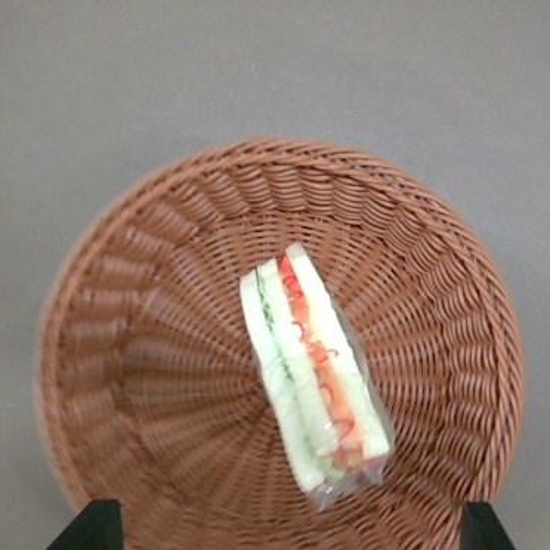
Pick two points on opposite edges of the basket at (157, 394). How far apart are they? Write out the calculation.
Physical span ≈ 28.7 cm
Edges: (108, 208), (452, 544)
Apparent span = √((452 − 108)² + (544 − 208)²) = 481 px
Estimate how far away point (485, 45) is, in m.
0.38
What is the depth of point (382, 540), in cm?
37.2
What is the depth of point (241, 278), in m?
0.36
